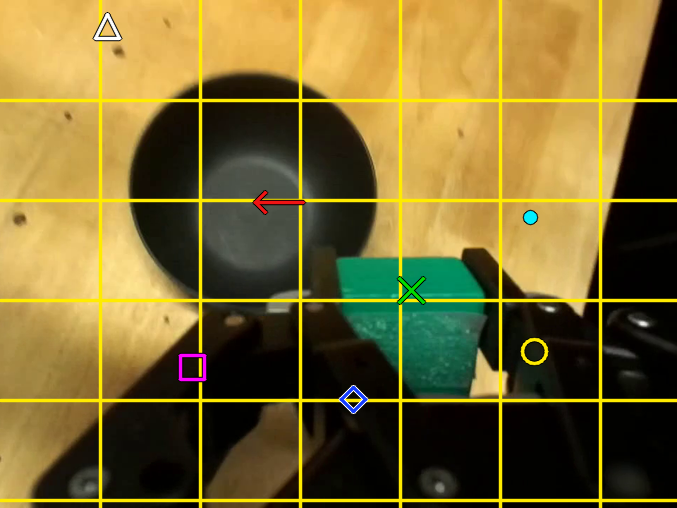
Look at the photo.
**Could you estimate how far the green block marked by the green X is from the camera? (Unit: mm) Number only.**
146

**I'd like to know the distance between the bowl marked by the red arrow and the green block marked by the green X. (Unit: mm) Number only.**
289

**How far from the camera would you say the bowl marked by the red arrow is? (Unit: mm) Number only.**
417

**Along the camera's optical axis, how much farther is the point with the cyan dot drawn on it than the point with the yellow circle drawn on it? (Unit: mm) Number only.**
351

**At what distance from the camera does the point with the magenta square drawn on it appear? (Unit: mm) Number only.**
99

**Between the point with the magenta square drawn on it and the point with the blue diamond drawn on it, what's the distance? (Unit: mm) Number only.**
33

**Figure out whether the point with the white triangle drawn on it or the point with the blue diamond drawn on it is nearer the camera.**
point with the blue diamond drawn on it

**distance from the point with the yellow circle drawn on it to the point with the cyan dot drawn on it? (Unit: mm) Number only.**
377

